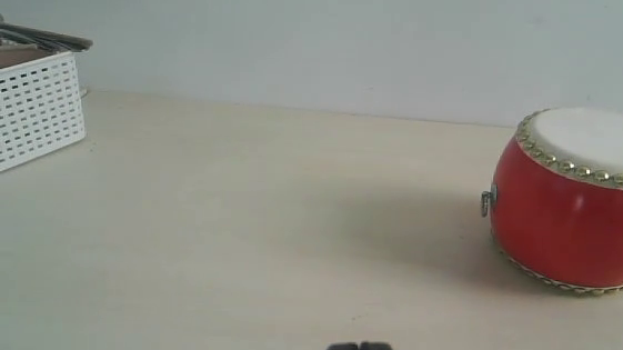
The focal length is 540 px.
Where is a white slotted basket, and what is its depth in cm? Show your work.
Pixel: (40, 95)
Edges: (31, 62), (43, 154)
Apparent span = √((43 - 31)² + (154 - 62)²) = 93 px
Actual span ≈ 8.7 cm
Distance = focal length · actual span / apparent span = 540 · 8.7 / 93 = 50.5 cm
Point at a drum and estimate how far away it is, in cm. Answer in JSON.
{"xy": [585, 203], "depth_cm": 36.4}
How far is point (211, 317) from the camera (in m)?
0.371
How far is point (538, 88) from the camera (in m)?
0.639
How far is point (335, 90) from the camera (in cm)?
66.1
